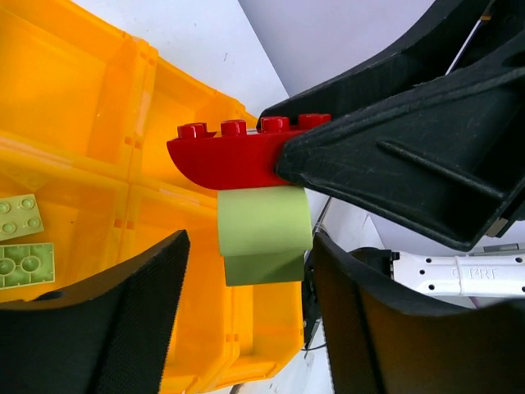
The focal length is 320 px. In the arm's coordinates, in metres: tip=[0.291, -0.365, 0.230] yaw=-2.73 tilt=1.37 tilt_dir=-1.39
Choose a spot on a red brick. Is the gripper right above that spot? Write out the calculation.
Red brick: at (230, 151)
Spot straight below the gripper: (248, 237)
Gap right in the picture ≈ -0.040 m
Gap up in the picture ≈ 0.016 m
Picture right, in the arm's axes = (cos(yaw), sin(yaw)) = (cos(-2.73), sin(-2.73)) = (-0.916, -0.400)
Picture up, in the arm's axes = (-sin(yaw), cos(yaw)) = (0.400, -0.916)
Move = gap right × picture right + gap up × picture up = -0.040 × (-0.916, -0.400) + 0.016 × (0.400, -0.916) = (0.043, 0.001) m
Target = tip + move = (0.291, -0.365) + (0.043, 0.001) = (0.334, -0.364) m
Length of the move = √(0.043² + 0.001²) = 0.043 m
Lined up (within 0.02 m)? 0.043 ≥ 0.02, so no
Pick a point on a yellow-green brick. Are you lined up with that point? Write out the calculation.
Yellow-green brick: at (262, 231)
Spot straight below the gripper: (248, 237)
Gap right in the picture ≈ -0.023 m (measured in the arm's xy plane; from this camera angle, the point appears right of the landing spot)
Gap up in the picture ≈ -0.008 m
Picture right, in the arm's axes = (cos(yaw), sin(yaw)) = (cos(-2.73), sin(-2.73)) = (-0.916, -0.400)
Picture up, in the arm's axes = (-sin(yaw), cos(yaw)) = (0.400, -0.916)
Move = gap right × picture right + gap up × picture up = -0.023 × (-0.916, -0.400) + (-0.008) × (0.400, -0.916) = (0.018, 0.017) m
Target = tip + move = (0.291, -0.365) + (0.018, 0.017) = (0.309, -0.348) m
Length of the move = √(0.018² + 0.017²) = 0.025 m
Lined up (within 0.02 m)? 0.025 ≥ 0.02, so no
